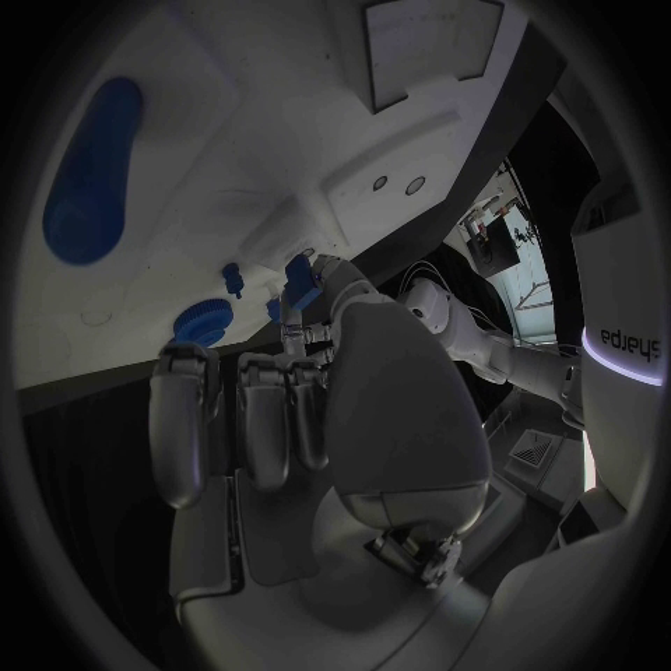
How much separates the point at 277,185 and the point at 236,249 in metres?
0.050

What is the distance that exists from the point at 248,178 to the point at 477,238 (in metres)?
1.907

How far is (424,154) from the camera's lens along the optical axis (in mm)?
109

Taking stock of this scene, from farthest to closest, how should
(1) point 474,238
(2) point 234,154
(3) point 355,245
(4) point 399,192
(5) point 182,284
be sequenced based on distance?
(1) point 474,238 > (3) point 355,245 > (4) point 399,192 > (5) point 182,284 > (2) point 234,154

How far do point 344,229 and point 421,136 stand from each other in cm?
9.3

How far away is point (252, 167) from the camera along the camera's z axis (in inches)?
2.88

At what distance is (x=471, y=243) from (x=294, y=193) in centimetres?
189.1

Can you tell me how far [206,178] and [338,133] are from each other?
0.069 m

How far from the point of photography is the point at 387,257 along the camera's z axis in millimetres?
371

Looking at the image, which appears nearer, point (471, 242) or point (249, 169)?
point (249, 169)

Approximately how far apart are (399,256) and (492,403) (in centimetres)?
141.8

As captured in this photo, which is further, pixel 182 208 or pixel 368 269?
pixel 368 269

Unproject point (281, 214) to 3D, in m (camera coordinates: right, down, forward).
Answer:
(-0.032, -0.062, 0.110)

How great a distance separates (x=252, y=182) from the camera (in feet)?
0.266

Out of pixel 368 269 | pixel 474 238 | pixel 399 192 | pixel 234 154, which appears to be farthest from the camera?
pixel 474 238

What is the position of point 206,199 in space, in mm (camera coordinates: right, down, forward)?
(-62, -54, 72)

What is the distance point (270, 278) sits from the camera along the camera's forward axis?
187 millimetres

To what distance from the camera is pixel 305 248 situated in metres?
0.156

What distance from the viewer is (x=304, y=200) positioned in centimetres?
11.3

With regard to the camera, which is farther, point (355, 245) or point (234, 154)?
point (355, 245)

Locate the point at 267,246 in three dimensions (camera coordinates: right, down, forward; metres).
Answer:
(-0.045, -0.051, 0.126)

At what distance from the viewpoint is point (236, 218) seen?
0.096m

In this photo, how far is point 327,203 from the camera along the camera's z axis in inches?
4.96
